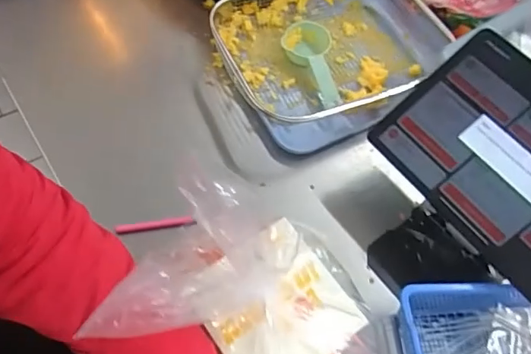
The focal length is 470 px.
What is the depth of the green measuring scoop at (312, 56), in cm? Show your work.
Opposite edges: (287, 27), (342, 103)
Actual size ≈ 12.3 cm
Size in pixels = √((342 - 287)² + (103 - 27)²) = 94 px
Distance from the camera = focal length · actual size / size in pixels = 470 · 12.3 / 94 = 61.5 cm
